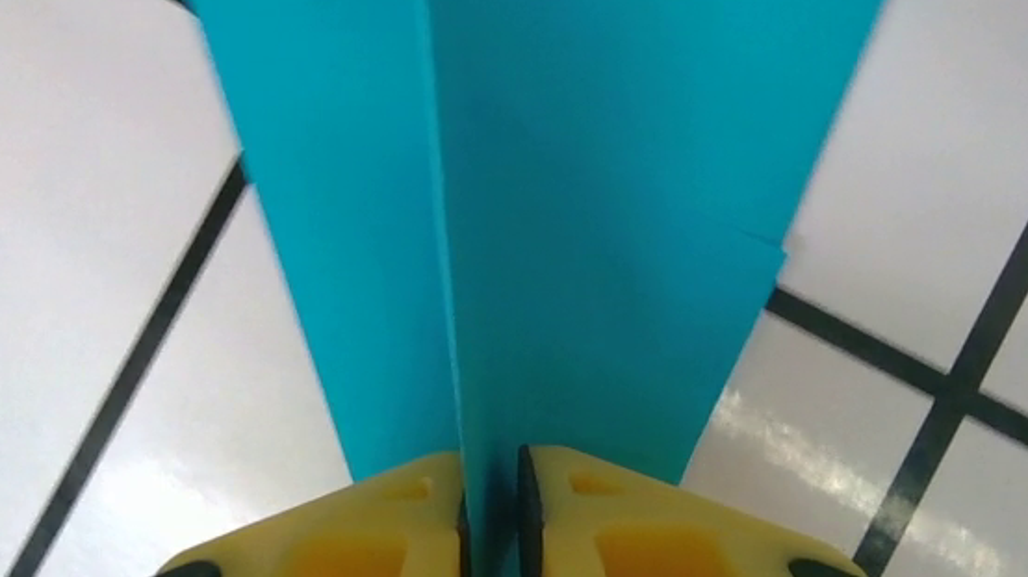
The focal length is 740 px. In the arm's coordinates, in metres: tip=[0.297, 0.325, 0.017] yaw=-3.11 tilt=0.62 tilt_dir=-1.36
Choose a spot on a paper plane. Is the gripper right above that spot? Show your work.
Paper plane: at (635, 136)
Spot straight below the gripper: (505, 480)
Error right in the picture ~ 0.019 m
Error up in the picture ~ 0.045 m
Picture right, in the arm's axes = (cos(yaw), sin(yaw)) = (cos(-3.11), sin(-3.11)) = (-1.000, -0.032)
Picture up, in the arm's axes = (-sin(yaw), cos(yaw)) = (0.032, -1.000)
Move = error right * picture right + error up * picture up = 0.019 * (-1.000, -0.032) + 0.045 * (0.032, -1.000) = (-0.018, -0.046) m
New position = tip + move = (0.297, 0.325) + (-0.018, -0.046) = (0.279, 0.279) m
Distance to move = sqrt((-0.018)**2 + (-0.046)**2) = 0.049 m
Lined up (within 0.02 m)? 0.049 >= 0.02, so no
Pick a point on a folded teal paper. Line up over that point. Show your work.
Folded teal paper: at (635, 41)
Spot straight below the gripper: (505, 480)
Error right in the picture ~ 0.020 m
Error up in the picture ~ 0.059 m
Picture right, in the arm's axes = (cos(yaw), sin(yaw)) = (cos(-3.11), sin(-3.11)) = (-1.000, -0.032)
Picture up, in the arm's axes = (-sin(yaw), cos(yaw)) = (0.032, -1.000)
Move = error right * picture right + error up * picture up = 0.020 * (-1.000, -0.032) + 0.059 * (0.032, -1.000) = (-0.018, -0.060) m
New position = tip + move = (0.297, 0.325) + (-0.018, -0.060) = (0.279, 0.265) m
Distance to move = sqrt((-0.018)**2 + (-0.060)**2) = 0.063 m
Already lined up (within 0.02 m)? 0.063 >= 0.02, so no
